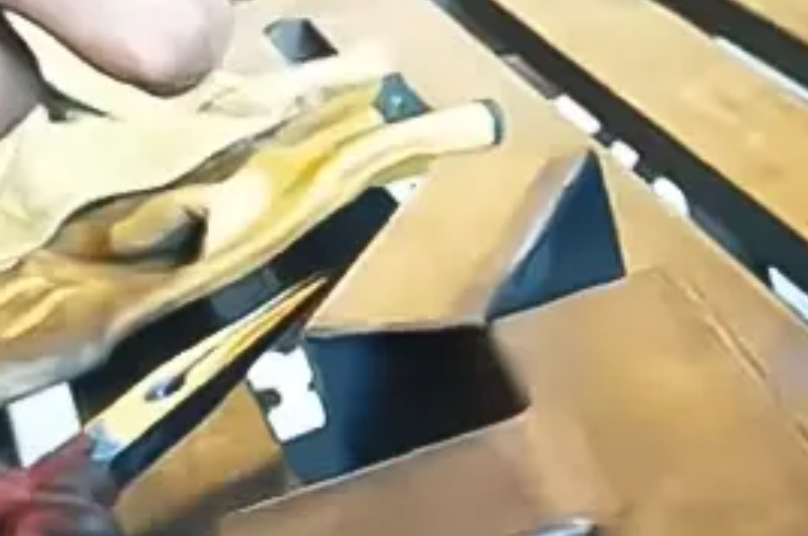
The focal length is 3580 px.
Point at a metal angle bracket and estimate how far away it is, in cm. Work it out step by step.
Position in the image: (453, 302)
Opposite edges: (299, 474), (589, 152)
Apparent size = √((589 - 299)² + (474 - 152)²) = 433 px
Real size ≈ 11.7 cm
Depth = focal length · real size / apparent size = 3580 · 11.7 / 433 = 96.7 cm
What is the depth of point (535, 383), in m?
0.883
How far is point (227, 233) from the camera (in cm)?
107.7
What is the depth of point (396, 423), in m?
0.965
